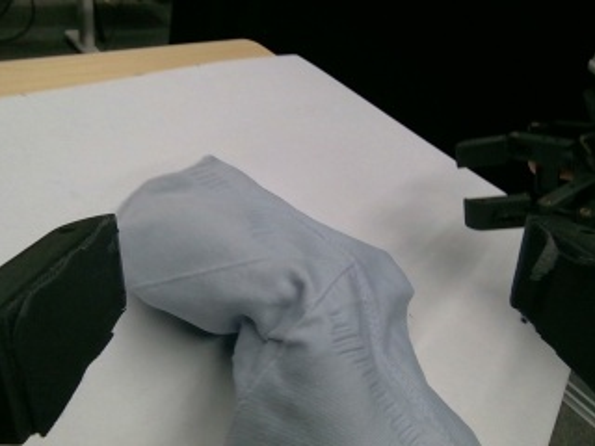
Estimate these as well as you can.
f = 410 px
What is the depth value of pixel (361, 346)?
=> 19.6cm
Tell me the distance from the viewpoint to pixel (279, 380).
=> 18.2cm
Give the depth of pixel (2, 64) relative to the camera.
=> 40.5cm
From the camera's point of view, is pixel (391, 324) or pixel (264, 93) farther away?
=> Pixel (264, 93)
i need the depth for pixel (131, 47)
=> 181.4cm
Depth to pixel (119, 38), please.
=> 183.8cm
